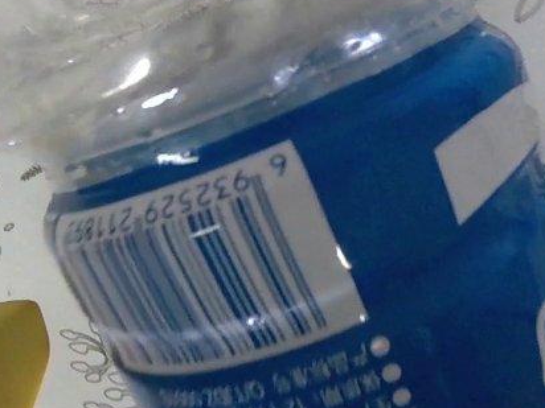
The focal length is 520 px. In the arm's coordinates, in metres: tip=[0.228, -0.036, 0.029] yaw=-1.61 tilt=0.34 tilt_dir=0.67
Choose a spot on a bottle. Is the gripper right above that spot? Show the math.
Bottle: at (212, 12)
Where the gripper would land: (296, 275)
Gap right in the image: about -0.016 m
Gap up in the image: about 0.056 m
Image right, in the arm's axes = (cos(yaw), sin(yaw)) = (cos(-1.61), sin(-1.61)) = (-0.039, -0.999)
Image up, in the arm's axes = (-sin(yaw), cos(yaw)) = (0.999, -0.039)
Move = gap right * image right + gap up * image up = -0.016 * (-0.039, -0.999) + 0.056 * (0.999, -0.039) = (0.057, 0.014) m
Target = tip + move = (0.228, -0.036) + (0.057, 0.014) = (0.285, -0.022) m
Length of the move = sqrt(0.057^2 + 0.014^2) = 0.059 m
Lined up (within 0.02 m)? 0.059 >= 0.02, so no
